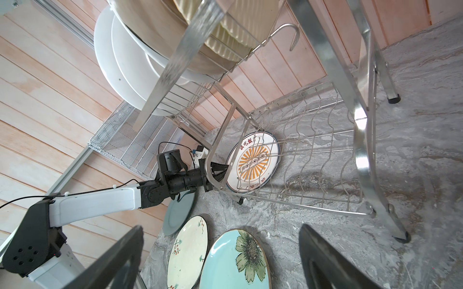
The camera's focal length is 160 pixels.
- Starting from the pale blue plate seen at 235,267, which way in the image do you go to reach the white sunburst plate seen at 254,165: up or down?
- Up
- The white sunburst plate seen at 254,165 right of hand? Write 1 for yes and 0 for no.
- 1
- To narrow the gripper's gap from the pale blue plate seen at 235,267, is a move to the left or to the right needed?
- Right
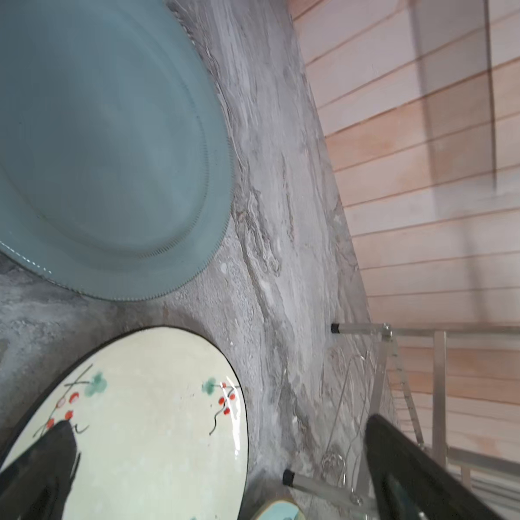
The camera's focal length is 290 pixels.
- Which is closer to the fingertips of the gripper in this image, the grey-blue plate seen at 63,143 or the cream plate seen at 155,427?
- The cream plate
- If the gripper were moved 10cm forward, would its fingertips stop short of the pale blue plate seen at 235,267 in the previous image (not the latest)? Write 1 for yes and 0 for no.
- 1
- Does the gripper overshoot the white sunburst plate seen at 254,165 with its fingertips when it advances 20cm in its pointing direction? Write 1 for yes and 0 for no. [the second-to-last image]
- 0
